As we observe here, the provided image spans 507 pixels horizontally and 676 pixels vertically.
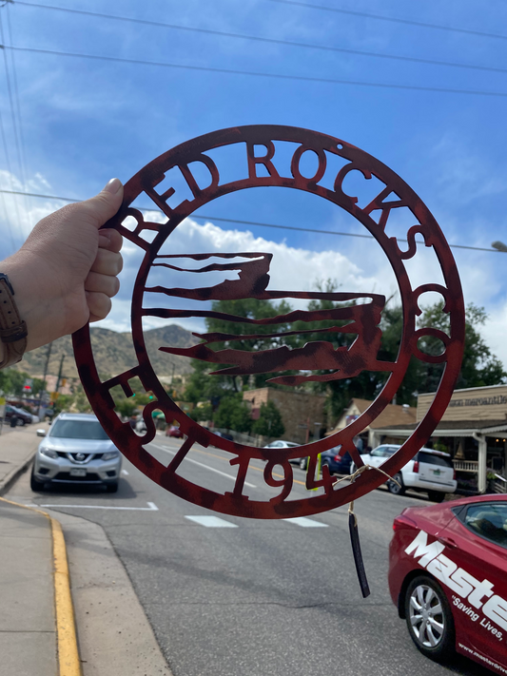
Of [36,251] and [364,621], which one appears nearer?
[36,251]

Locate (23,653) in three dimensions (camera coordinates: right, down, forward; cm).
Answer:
(-148, 203, 351)

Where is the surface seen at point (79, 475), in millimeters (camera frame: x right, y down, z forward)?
(-3410, 2702, 10664)

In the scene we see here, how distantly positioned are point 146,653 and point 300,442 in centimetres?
3465

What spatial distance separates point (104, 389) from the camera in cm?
163

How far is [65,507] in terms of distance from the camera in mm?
9445

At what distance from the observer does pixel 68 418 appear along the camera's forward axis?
12211mm

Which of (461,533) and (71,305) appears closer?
(71,305)

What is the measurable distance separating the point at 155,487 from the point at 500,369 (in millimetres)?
37744

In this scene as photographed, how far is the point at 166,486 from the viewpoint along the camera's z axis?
5.17 ft

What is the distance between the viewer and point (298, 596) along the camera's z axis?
18.4 ft

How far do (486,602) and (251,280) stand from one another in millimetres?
3686

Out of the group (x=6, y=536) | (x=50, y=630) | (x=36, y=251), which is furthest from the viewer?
(x=6, y=536)

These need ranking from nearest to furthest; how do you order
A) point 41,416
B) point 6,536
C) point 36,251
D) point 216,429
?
point 36,251, point 6,536, point 216,429, point 41,416

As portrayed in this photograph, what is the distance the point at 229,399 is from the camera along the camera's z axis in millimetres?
36031

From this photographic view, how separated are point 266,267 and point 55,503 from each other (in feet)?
30.9

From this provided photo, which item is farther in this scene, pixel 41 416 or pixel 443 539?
pixel 41 416

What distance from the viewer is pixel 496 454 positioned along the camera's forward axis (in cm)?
2383

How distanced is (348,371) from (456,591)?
3.58 meters

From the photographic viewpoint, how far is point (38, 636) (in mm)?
3809

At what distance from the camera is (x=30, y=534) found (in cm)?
659

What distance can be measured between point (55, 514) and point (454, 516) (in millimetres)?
6368

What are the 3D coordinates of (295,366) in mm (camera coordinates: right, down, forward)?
(123, 84, 1595)
